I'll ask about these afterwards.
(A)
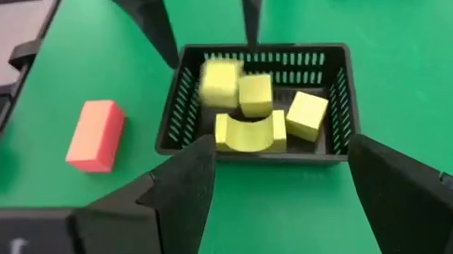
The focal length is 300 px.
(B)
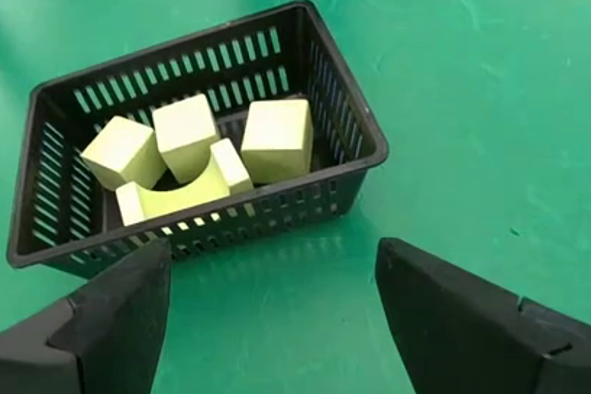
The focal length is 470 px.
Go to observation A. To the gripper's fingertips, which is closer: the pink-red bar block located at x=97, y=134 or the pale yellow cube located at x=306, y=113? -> the pale yellow cube
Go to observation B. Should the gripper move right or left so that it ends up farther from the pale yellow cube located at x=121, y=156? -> right
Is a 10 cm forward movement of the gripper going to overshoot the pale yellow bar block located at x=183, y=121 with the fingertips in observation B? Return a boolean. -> false
